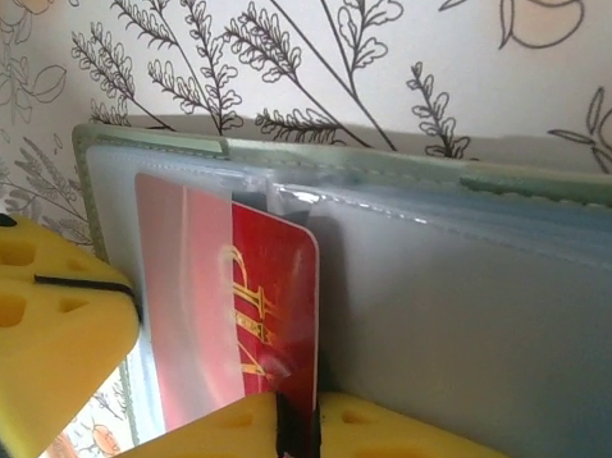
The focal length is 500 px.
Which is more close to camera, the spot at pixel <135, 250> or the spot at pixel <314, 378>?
spot at pixel <314, 378>

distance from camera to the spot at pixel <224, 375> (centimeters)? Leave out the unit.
10.7

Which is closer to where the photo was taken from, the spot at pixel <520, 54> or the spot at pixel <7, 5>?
spot at pixel <520, 54>

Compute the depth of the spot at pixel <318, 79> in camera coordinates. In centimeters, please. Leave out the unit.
8.0

